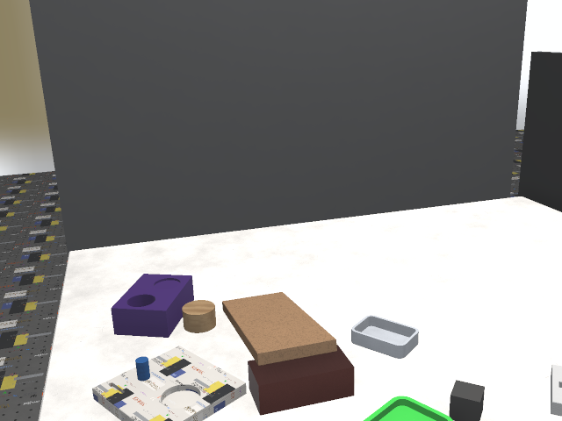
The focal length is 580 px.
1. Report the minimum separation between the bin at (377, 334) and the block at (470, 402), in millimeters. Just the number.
95
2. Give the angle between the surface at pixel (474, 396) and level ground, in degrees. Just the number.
1
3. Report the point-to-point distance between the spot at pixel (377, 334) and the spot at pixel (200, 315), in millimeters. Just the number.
228
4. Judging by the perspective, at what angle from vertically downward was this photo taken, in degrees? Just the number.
72
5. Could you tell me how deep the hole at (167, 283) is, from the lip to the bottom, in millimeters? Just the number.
3
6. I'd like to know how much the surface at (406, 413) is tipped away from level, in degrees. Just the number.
0
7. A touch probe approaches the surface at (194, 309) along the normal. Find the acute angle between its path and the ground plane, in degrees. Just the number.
90
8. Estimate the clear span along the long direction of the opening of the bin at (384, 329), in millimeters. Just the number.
66
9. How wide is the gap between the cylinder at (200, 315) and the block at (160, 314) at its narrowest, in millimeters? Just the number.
9
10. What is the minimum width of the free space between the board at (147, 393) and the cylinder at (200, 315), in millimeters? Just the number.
55
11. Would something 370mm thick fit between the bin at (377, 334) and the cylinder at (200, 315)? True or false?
False.
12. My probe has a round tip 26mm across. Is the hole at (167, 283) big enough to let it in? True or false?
True.
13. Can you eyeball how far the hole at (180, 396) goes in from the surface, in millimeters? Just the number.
8
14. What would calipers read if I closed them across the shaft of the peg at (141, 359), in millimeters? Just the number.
14
